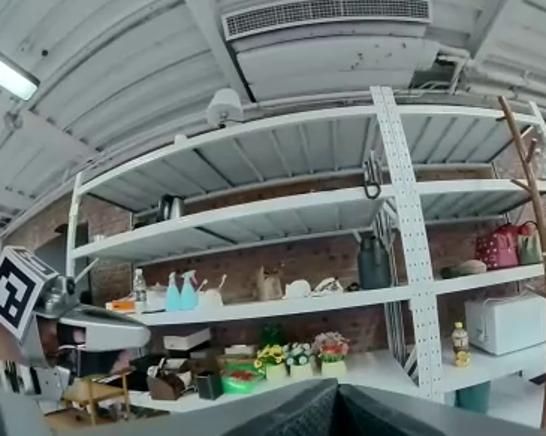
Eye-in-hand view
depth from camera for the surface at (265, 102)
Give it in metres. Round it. 1.79 metres
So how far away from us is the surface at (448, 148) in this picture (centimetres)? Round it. 120 centimetres
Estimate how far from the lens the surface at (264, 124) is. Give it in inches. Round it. 43 inches
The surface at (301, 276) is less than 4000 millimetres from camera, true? yes
